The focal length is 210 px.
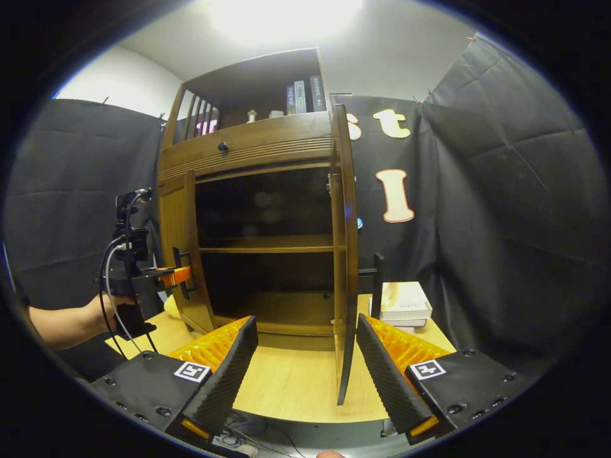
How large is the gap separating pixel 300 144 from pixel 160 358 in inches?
20.30

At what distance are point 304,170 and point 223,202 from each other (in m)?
0.571

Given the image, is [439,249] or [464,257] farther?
[439,249]

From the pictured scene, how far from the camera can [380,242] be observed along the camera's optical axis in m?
1.076

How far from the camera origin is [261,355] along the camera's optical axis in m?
0.526

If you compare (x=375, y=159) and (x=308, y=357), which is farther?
(x=375, y=159)

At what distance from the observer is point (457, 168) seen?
2.477 ft

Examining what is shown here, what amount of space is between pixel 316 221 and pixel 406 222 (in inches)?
21.13

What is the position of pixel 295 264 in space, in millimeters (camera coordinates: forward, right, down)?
(930, -46, 185)

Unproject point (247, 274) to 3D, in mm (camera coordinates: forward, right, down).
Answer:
(987, -297, 262)

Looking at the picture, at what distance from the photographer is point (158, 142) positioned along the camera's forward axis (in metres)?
1.169

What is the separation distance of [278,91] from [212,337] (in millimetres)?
1077

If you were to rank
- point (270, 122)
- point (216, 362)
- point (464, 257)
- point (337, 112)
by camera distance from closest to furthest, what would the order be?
point (216, 362)
point (337, 112)
point (270, 122)
point (464, 257)

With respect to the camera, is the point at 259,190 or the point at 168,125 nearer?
the point at 168,125

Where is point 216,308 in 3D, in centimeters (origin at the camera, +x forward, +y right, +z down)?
(72.6, -36.9, 36.8)

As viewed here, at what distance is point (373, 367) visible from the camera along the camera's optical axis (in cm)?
9.1

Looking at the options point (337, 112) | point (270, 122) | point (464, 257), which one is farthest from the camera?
point (464, 257)

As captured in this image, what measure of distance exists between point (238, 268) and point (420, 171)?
3.852 feet

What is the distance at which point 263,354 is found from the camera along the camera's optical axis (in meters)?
0.533

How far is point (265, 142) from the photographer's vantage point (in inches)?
19.06

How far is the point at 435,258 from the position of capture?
0.997 metres

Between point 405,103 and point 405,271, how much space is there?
1.243 meters

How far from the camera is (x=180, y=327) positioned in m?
0.651
